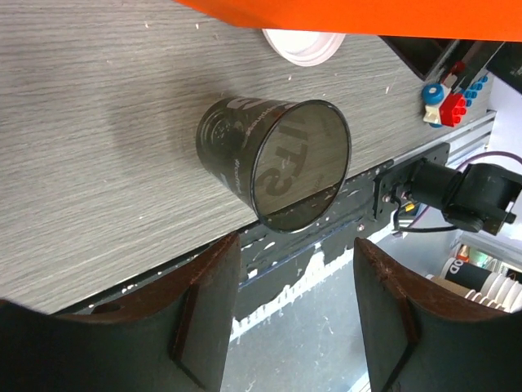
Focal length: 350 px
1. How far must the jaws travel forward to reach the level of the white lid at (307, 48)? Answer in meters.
0.219m along the approach axis.
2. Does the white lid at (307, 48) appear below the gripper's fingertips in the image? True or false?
False.
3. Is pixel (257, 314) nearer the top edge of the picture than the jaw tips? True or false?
False.
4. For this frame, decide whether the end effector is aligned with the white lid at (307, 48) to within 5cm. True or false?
true
